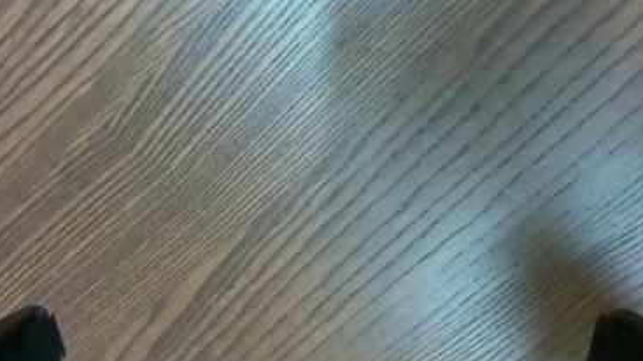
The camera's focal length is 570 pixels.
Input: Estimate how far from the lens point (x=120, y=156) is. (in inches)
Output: Roughly 11.8in
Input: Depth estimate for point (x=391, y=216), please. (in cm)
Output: Roughly 29.4cm
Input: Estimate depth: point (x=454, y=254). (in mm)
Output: Roughly 297mm
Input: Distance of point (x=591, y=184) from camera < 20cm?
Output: No
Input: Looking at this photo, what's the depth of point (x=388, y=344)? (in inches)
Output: Roughly 12.8in
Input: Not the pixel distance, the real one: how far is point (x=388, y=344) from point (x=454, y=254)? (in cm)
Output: Roughly 6.7cm
